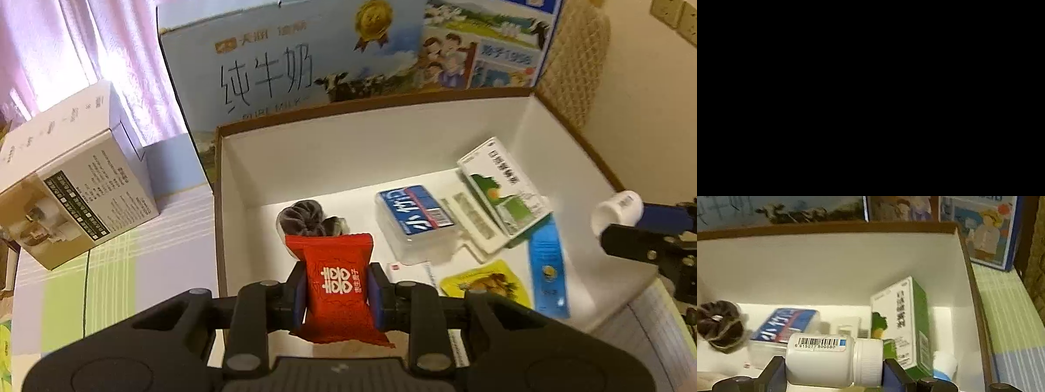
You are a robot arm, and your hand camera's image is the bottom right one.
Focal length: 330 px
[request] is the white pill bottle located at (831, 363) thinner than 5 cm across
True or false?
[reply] True.
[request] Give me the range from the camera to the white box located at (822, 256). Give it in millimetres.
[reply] 355 mm.
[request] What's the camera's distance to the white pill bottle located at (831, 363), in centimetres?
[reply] 13.6 cm.
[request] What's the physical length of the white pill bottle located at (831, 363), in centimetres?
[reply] 4.2 cm.
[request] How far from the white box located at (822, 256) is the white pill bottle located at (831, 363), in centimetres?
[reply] 22.9 cm.
